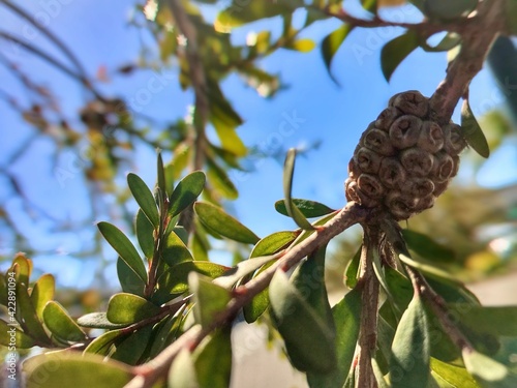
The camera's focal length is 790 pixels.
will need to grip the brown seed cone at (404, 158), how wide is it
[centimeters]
about 2.3 cm
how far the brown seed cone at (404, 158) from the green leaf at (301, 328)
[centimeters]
about 5.3 cm
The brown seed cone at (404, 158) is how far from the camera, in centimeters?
about 17.9 cm
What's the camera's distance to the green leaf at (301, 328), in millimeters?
about 146 mm
